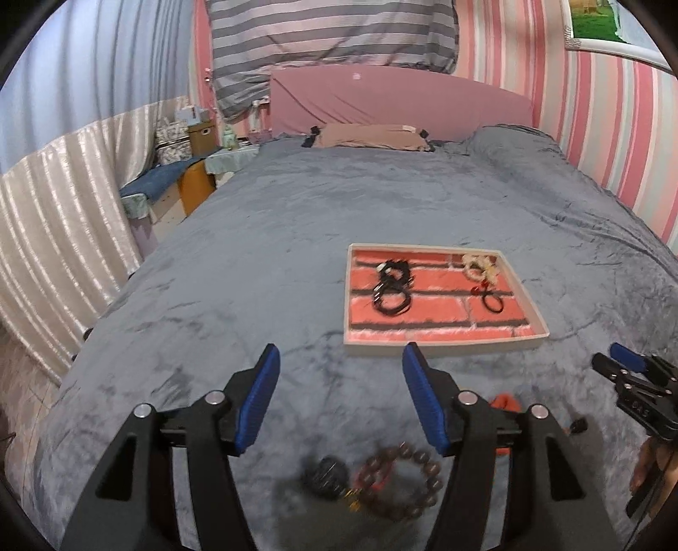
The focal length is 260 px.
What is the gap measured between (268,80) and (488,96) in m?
1.61

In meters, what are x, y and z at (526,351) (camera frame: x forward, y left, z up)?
(0.335, -0.303, -0.119)

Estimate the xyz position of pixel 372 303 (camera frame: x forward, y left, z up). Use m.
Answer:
(0.431, -0.054, -0.042)

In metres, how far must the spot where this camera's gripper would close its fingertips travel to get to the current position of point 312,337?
0.26

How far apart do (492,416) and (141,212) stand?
1.70 metres

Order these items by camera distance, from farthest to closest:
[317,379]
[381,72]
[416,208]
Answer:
[381,72] > [416,208] > [317,379]

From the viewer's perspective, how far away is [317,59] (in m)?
1.35

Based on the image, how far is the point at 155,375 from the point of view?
301 mm

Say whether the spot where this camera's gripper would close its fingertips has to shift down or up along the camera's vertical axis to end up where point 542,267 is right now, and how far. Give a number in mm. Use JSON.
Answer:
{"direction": "up", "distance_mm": 62}

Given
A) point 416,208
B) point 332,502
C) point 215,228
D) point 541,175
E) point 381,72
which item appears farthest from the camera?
point 381,72

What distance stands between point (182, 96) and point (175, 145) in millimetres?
573

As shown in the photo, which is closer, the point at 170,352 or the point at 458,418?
the point at 458,418

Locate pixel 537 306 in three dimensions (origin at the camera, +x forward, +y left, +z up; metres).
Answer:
(0.411, -0.394, -0.056)

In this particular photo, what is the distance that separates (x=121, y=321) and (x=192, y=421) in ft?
1.64

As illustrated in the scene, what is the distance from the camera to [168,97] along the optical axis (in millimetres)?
1323

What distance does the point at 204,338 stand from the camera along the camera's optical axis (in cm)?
36.4

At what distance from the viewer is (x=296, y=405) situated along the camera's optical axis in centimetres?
29.3

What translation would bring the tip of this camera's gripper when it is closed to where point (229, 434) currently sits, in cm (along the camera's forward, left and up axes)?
(-6.8, 3.3, -1.2)

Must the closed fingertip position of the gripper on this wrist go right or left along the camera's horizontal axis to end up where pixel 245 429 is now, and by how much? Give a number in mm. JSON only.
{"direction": "left", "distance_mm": 29}

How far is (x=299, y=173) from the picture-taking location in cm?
94.8

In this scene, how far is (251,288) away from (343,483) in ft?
1.17

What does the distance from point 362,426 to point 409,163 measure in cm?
112.6

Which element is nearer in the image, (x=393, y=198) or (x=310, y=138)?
(x=393, y=198)

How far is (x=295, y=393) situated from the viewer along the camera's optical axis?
305 mm

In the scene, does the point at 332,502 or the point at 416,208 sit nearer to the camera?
the point at 332,502

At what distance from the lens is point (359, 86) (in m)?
1.43

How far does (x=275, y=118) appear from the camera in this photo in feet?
5.15
